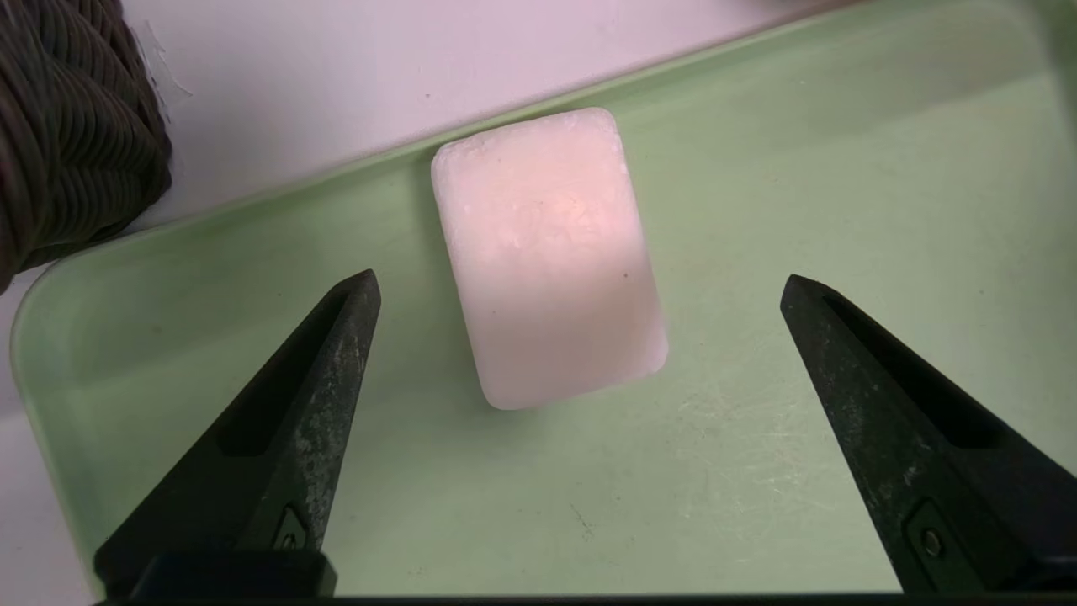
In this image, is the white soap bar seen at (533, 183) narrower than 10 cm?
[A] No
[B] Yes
[B] Yes
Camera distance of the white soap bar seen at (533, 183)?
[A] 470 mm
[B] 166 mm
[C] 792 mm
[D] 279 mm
[B] 166 mm
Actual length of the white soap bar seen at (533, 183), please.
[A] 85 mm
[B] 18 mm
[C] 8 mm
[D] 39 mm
[A] 85 mm
